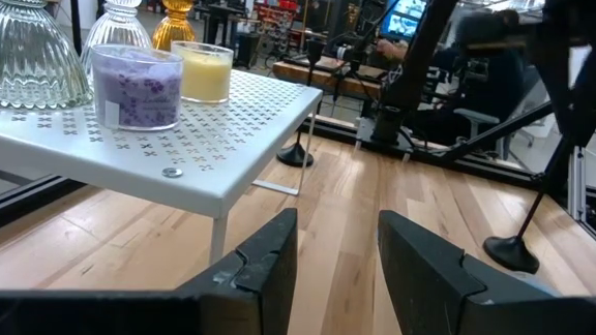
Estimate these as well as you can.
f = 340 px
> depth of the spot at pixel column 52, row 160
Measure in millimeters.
Maybe 179 millimeters.
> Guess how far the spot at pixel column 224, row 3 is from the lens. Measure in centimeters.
317.7 centimeters from the camera.
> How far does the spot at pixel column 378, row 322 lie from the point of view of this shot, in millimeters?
Looks like 308 millimeters.
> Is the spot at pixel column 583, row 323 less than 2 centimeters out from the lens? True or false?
false
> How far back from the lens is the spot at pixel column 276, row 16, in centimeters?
315.6 centimeters, roughly.
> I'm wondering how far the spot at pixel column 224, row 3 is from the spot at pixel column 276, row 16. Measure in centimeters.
approx 50.9 centimeters
